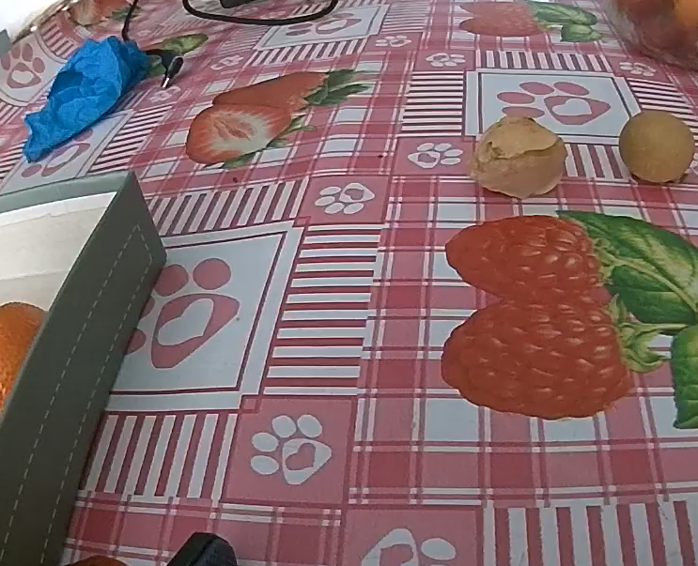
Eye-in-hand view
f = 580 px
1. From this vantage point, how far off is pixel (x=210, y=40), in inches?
14.3 in
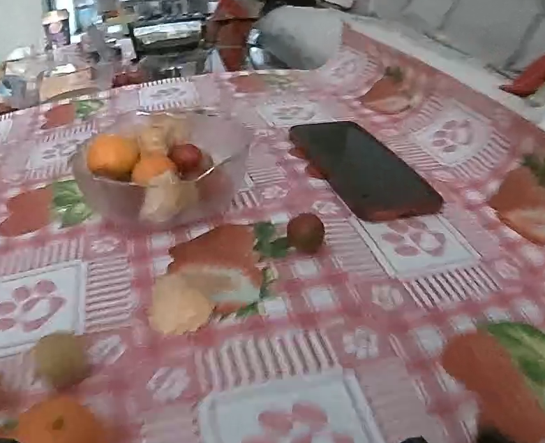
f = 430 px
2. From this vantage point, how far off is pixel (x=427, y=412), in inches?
6.7 in
